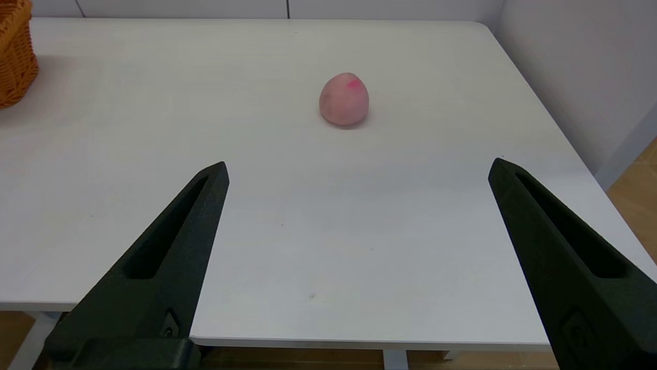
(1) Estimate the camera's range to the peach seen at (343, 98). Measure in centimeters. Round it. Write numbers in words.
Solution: Thirty-nine centimetres
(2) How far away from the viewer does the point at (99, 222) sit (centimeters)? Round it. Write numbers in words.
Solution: Thirty-two centimetres
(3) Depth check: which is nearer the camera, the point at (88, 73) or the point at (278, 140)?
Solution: The point at (278, 140)
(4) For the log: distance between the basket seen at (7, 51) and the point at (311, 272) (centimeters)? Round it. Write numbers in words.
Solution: Forty-eight centimetres
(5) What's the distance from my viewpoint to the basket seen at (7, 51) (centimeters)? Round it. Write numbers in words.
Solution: Forty-three centimetres
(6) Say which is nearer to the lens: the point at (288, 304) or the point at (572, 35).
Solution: The point at (288, 304)
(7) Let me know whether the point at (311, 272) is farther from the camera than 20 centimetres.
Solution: Yes
